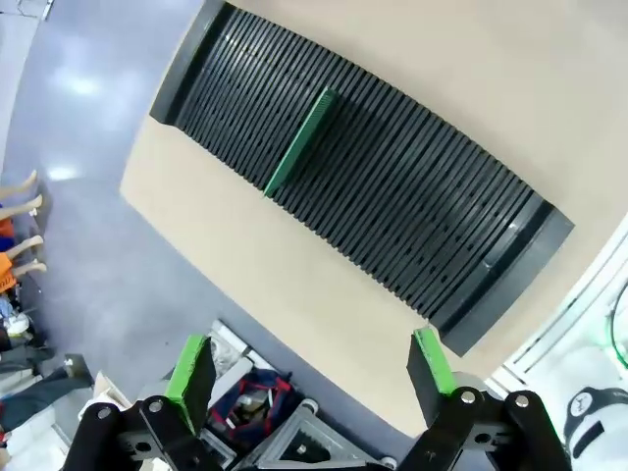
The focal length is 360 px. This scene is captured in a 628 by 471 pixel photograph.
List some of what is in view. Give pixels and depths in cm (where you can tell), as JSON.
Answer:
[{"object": "rack", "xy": [392, 186], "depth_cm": 35.3}, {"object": "PCB", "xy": [299, 143]}]

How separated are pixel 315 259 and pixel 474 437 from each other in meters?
0.330

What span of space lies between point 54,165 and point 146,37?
1.226m

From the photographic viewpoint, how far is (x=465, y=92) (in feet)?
1.065

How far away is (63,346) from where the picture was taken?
253.3 cm

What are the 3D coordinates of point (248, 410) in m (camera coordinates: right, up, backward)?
(-0.309, -0.809, -1.549)

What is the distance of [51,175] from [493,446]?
2.888 meters

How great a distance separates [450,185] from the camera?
33.1cm

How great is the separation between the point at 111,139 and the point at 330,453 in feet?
6.582

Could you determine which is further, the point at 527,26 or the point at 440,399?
the point at 527,26

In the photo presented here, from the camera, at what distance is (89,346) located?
2.319 m

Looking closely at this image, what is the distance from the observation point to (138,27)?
1590mm

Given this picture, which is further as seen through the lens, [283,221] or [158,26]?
[158,26]

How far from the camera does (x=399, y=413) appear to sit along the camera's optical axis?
42.5 cm

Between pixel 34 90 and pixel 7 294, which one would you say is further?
pixel 7 294

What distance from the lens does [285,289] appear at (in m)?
0.441

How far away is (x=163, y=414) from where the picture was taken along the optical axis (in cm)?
8.6

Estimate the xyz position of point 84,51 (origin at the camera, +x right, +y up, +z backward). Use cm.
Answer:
(-153.1, 126.9, -178.8)
